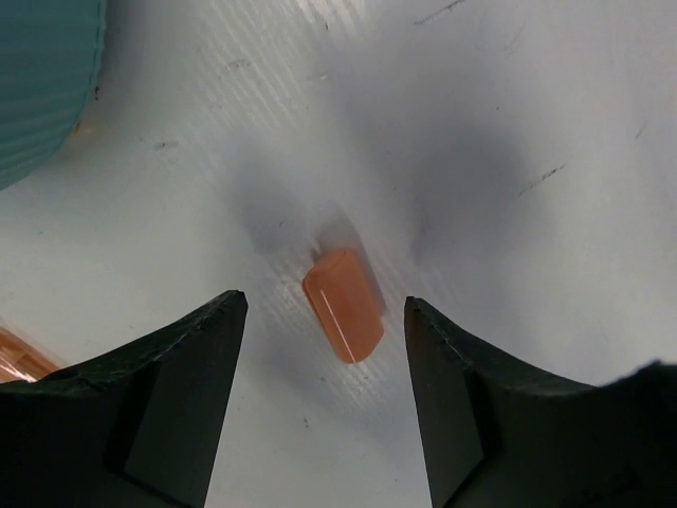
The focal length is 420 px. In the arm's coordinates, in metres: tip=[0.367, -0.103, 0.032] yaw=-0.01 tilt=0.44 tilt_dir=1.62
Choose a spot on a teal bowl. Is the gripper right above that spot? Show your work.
Teal bowl: pixel (42, 85)
Going straight down, the gripper lands at: (322, 299)
Offset right in the picture ≈ -0.065 m
Offset up in the picture ≈ 0.074 m
Picture right, in the arm's axes = (cos(yaw), sin(yaw)) = (cos(-0.01), sin(-0.01)) = (1.000, -0.010)
Picture up, in the arm's axes = (-sin(yaw), cos(yaw)) = (0.010, 1.000)
Move = offset right × picture right + offset up × picture up = -0.065 × (1.000, -0.010) + 0.074 × (0.010, 1.000) = (-0.064, 0.075) m
Target = tip + move = (0.367, -0.103) + (-0.064, 0.075) = (0.303, -0.028) m
Length of the move = √((-0.064)² + 0.075²) = 0.099 m
Lined up (within 0.02 m)? 0.099 ≥ 0.02, so no
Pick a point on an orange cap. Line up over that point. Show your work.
Orange cap: pixel (344, 305)
Going straight down, the gripper lands at: (322, 299)
Offset right in the picture ≈ 0.008 m
Offset up in the picture ≈ -0.003 m
Picture right, in the arm's axes = (cos(yaw), sin(yaw)) = (cos(-0.01), sin(-0.01)) = (1.000, -0.010)
Picture up, in the arm's axes = (-sin(yaw), cos(yaw)) = (0.010, 1.000)
Move = offset right × picture right + offset up × picture up = 0.008 × (1.000, -0.010) + (-0.003) × (0.010, 1.000) = (0.008, -0.003) m
Target = tip + move = (0.367, -0.103) + (0.008, -0.003) = (0.375, -0.106) m
Length of the move = √(0.008² + (-0.003)²) = 0.009 m
Already lined up (within 0.02 m)? 0.009 < 0.02, so yes
